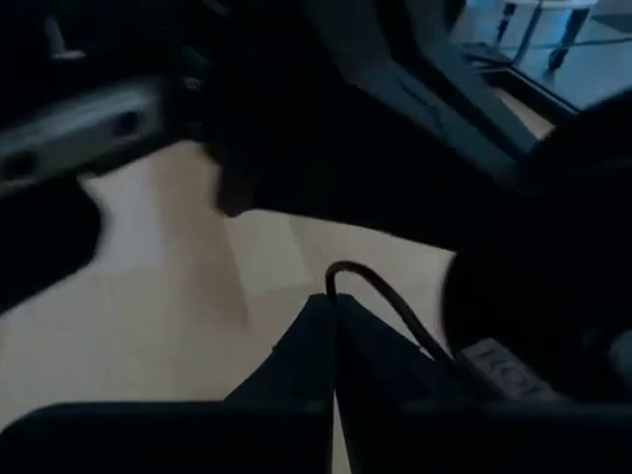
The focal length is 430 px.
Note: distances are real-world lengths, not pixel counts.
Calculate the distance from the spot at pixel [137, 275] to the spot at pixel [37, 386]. Approx. 7.9 cm
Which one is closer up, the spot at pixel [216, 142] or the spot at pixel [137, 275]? The spot at pixel [216, 142]
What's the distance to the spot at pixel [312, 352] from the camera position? Approx. 7.3 cm
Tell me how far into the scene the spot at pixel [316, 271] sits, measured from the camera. Approx. 27.1 cm
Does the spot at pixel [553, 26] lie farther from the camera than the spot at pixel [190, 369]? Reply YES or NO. YES
